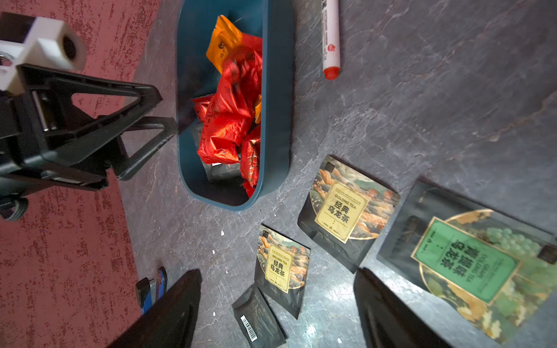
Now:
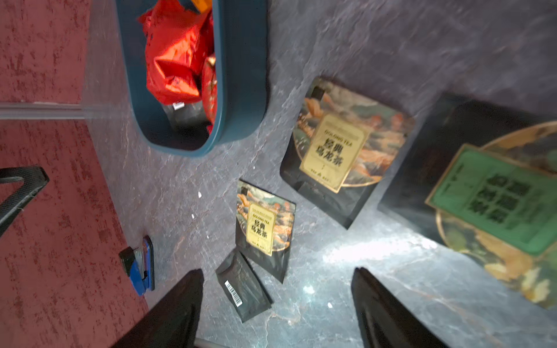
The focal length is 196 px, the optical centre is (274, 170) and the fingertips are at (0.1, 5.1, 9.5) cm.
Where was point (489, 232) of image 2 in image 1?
[456, 283]
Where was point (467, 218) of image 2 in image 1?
[440, 271]
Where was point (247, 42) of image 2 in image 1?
[280, 131]
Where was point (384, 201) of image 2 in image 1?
[381, 252]
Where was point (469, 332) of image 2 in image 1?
out of view
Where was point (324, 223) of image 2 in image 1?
[334, 267]
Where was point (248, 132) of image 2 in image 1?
[274, 189]
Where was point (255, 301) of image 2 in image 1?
[270, 336]
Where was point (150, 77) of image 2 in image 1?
[202, 147]
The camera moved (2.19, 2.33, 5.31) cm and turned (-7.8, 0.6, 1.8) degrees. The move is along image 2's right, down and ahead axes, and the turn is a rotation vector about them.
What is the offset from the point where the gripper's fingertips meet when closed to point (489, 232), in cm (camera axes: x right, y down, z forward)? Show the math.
Match in image 1: (456, 283)
Lens distortion: small
With the camera's turn undone = (456, 283) rotated by (7.8, -0.6, -1.8) degrees = (444, 244)
Shift in x = 444 − 489 = -45 px
Pixels from centre = 444 − 274 = 170 px
Depth = (focal length × move right − pixels from centre × move ahead) / shift = (196 × 2.19 − 170 × 5.31) / (-45) = (429.24 − 902.7) / (-45) = -473.46 / (-45) = 10.5 cm
Right of the camera ≈ 11.5 cm
Down from the camera ≈ 3.1 cm
Offset = (right, down, depth) − fingertips = (11.5, 3.1, 10.5) − (0.1, 5.1, 9.5) = (11.4, -2.0, 1.0) cm
Is that point where the fingertips would close? no
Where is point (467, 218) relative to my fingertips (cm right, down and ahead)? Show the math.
Match in image 1: (440, 271)
Lens distortion: small
With the camera's turn undone = (440, 271) rotated by (7.8, -0.6, -1.8) degrees = (430, 234)
Shift in x = 430 − 467 = -37 px
Pixels from centre = 430 − 274 = 156 px
Depth = (focal length × move right − pixels from centre × move ahead) / shift = (196 × 2.19 − 156 × 5.31) / (-37) = (429.24 − 828.36) / (-37) = -399.12 / (-37) = 10.8 cm
Right of the camera = (x − centre x) × depth / focal length = (467 − 274) × 10.8 / 196 = 10.6 cm
Down from the camera = (y − centre y) × depth / focal length = (218 − 170) × 10.8 / 196 = 2.6 cm
Offset = (right, down, depth) − fingertips = (10.6, 2.6, 10.8) − (0.1, 5.1, 9.5) = (10.5, -2.5, 1.3) cm
Is that point where the fingertips would close? no
